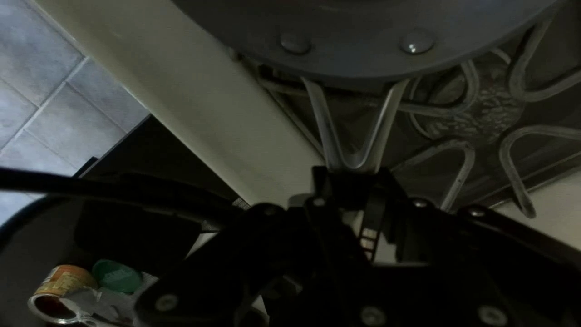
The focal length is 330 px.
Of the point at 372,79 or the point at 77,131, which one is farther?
the point at 77,131

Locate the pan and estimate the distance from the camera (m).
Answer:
(354,27), 0.154 m

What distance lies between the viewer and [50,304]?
560 mm

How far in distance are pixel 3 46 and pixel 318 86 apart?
1.374 m

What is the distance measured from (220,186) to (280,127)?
259mm

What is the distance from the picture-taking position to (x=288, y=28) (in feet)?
0.505

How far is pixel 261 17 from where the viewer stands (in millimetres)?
152

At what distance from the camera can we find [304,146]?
25.8 centimetres

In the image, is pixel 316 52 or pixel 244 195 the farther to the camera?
pixel 244 195

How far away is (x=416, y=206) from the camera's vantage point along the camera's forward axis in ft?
0.437

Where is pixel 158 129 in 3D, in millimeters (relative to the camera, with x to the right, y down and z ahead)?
(-176, -47, 436)

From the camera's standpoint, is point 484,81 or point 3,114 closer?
point 484,81

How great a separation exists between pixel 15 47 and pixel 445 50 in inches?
54.96

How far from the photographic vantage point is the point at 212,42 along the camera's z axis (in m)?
0.215

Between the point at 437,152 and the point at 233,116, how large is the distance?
0.155 meters

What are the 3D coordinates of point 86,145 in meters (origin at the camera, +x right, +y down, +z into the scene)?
(-0.801, -0.076, 1.294)

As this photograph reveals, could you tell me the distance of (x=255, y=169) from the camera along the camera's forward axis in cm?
26.2

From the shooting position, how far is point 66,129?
1254mm
